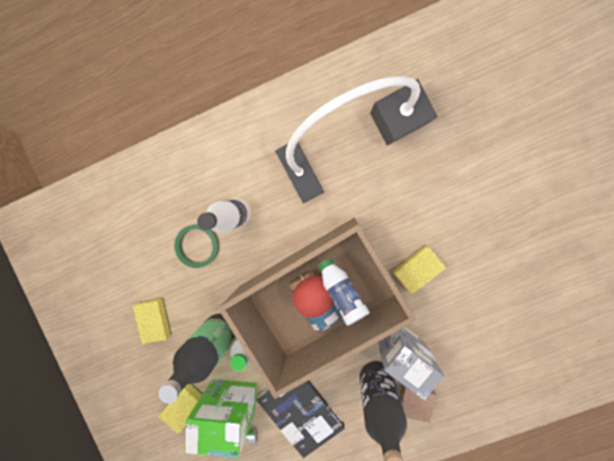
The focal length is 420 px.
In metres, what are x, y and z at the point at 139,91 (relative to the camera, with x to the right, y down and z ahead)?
(-0.642, -0.530, 1.604)

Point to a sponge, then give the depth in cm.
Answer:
(152, 320), 93.8 cm

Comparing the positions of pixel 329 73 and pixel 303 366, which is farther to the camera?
pixel 329 73

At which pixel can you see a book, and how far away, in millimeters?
[302, 417], 950 millimeters

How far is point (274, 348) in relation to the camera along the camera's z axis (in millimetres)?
910

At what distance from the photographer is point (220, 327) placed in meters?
0.887

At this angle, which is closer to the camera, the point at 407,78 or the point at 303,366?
the point at 407,78

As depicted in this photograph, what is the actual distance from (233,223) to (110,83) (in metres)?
1.161

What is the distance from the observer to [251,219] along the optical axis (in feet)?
3.065

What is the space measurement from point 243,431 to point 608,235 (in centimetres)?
84.5

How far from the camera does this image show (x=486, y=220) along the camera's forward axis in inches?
35.40

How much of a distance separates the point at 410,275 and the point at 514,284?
0.227m

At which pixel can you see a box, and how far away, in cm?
(410, 362), 77.2 cm

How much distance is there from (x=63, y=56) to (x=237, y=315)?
55.06 inches

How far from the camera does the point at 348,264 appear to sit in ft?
3.041

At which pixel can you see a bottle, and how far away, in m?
(224, 215), 0.762 m

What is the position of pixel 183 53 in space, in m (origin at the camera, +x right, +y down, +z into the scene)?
(-0.466, -0.665, 1.577)

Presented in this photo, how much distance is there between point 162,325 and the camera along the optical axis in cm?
93.9

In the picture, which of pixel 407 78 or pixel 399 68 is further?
pixel 399 68

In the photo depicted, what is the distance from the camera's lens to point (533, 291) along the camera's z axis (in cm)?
90.8

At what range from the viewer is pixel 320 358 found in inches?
32.42
